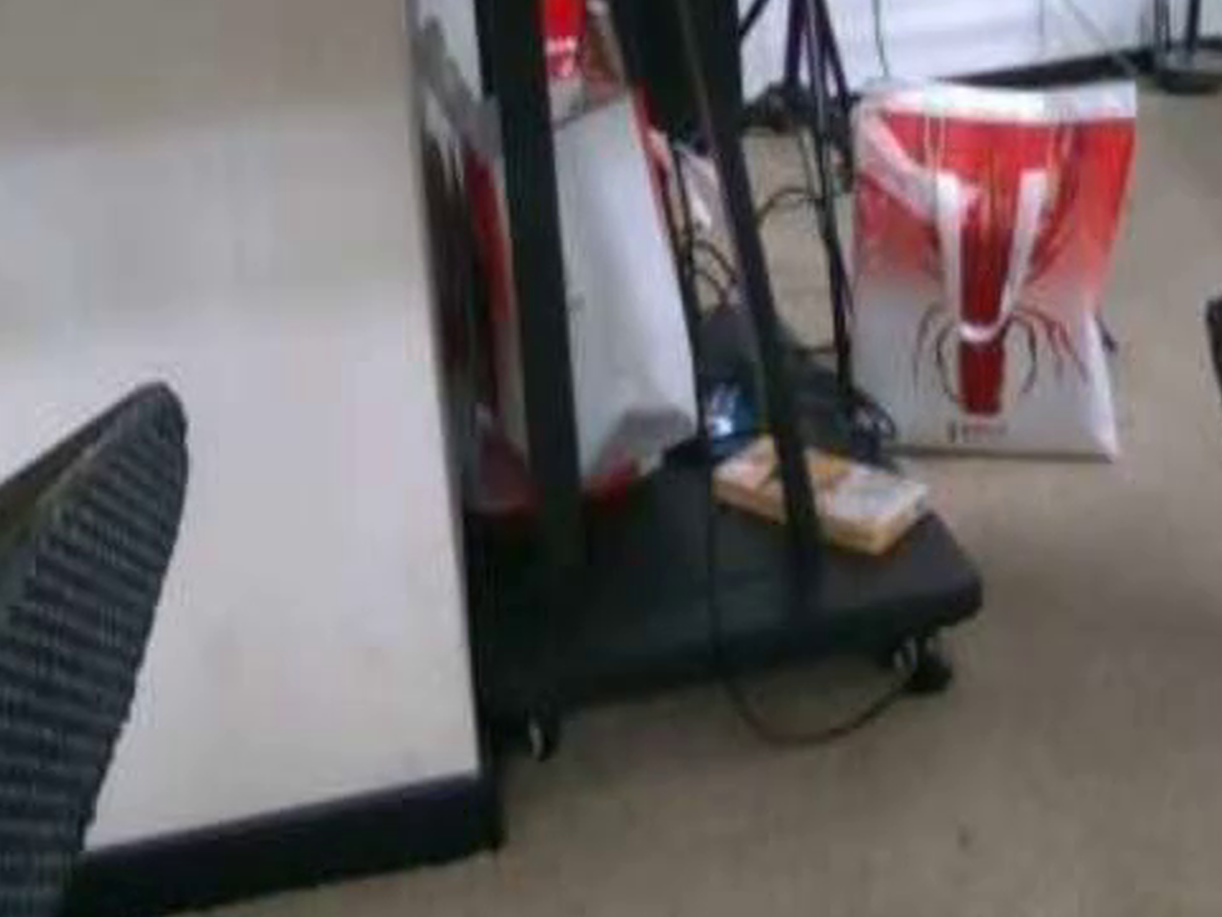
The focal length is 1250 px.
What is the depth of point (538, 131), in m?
0.968
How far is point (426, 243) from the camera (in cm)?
86.4
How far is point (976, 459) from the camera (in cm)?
140.4
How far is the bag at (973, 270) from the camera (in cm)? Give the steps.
Physical span ≈ 26.4 cm
Edge pixels: (856, 270), (1108, 270)
Span in the image = 1108 - 856 = 252 px
Depth = focal length · physical span / span in the image = 1250 · 26.4 / 252 = 131.0 cm
